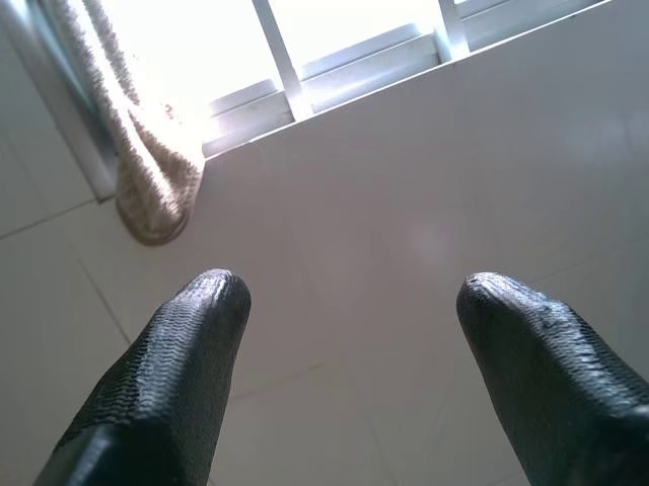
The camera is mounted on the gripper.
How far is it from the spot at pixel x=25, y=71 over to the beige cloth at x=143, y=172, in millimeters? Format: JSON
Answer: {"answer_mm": 129}
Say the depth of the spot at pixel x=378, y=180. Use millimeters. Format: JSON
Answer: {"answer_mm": 386}
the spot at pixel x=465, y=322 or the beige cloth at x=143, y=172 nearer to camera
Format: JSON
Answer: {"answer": "spot at pixel x=465, y=322"}
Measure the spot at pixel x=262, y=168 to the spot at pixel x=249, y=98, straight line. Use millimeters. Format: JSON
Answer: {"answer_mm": 117}
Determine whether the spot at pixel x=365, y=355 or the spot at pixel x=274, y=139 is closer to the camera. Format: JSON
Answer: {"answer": "spot at pixel x=274, y=139"}
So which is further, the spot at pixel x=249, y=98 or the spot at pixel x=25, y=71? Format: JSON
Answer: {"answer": "spot at pixel x=249, y=98"}
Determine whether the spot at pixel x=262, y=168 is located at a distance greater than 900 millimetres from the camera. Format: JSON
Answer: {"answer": false}
